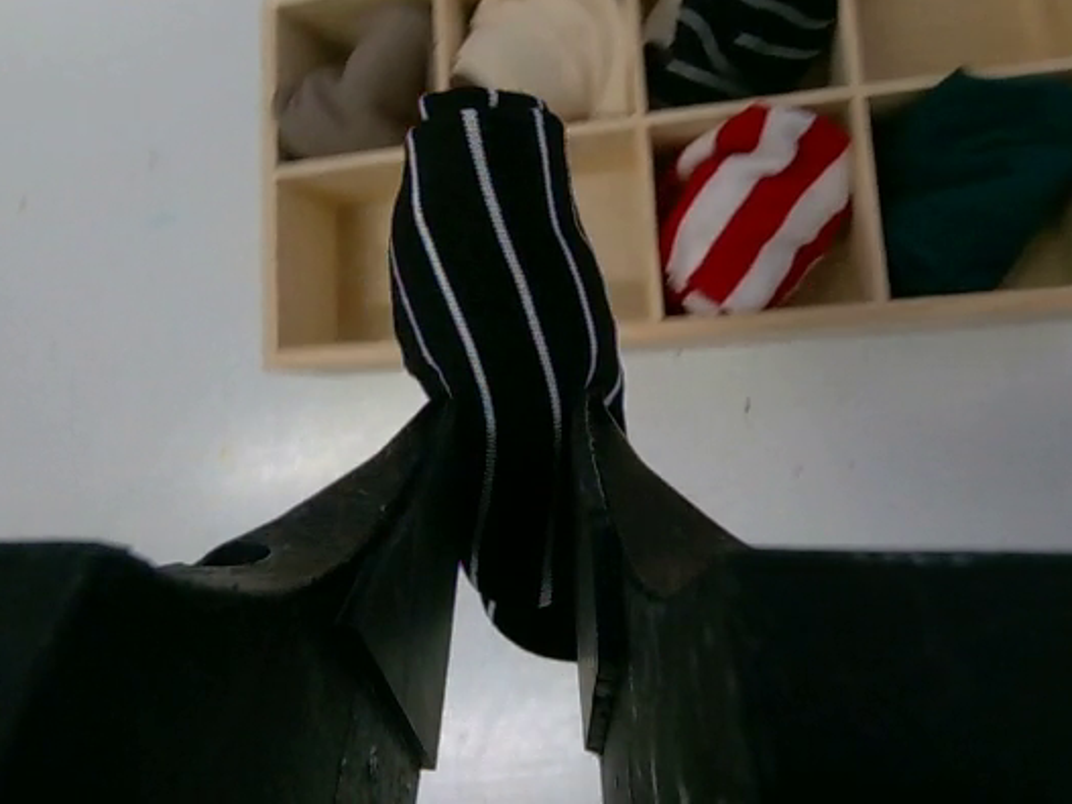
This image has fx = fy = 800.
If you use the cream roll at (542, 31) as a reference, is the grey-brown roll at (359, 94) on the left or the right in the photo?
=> left
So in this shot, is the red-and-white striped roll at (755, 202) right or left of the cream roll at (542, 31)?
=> right
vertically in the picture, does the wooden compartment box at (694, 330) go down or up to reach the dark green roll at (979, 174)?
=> up
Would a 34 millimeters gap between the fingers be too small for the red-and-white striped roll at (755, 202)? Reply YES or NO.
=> YES.
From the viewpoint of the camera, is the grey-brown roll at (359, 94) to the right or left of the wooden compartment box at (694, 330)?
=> left
